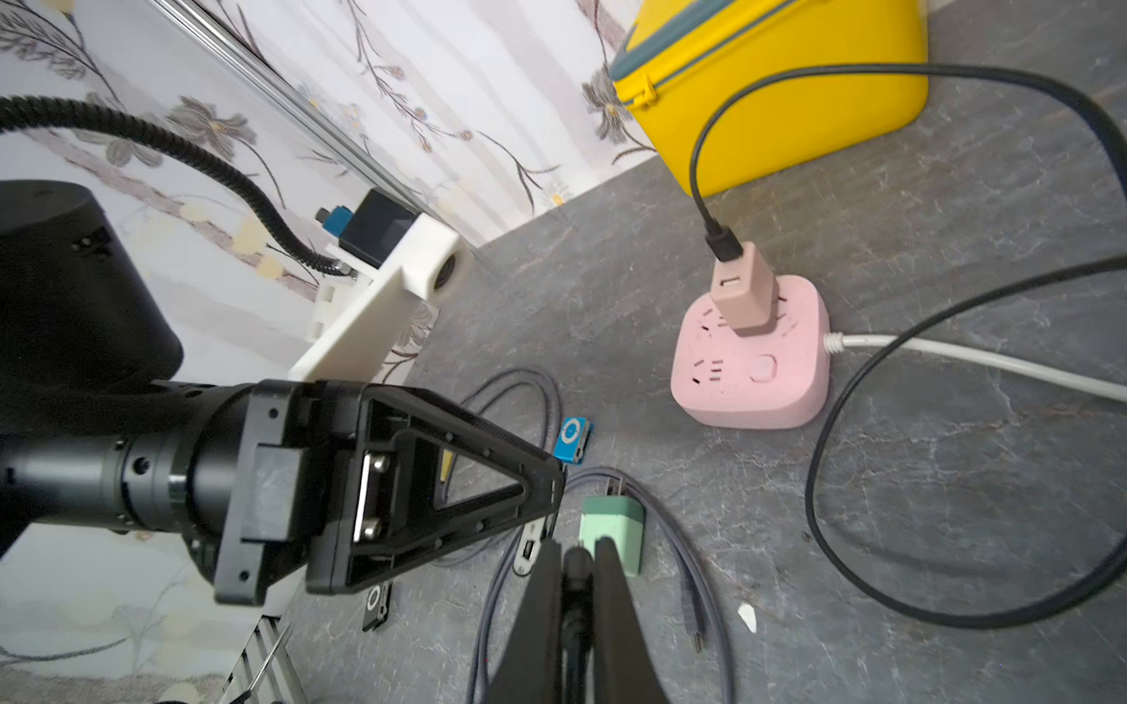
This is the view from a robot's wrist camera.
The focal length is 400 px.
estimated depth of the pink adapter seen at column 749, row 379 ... 25 cm.
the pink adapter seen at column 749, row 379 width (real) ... 10 cm.
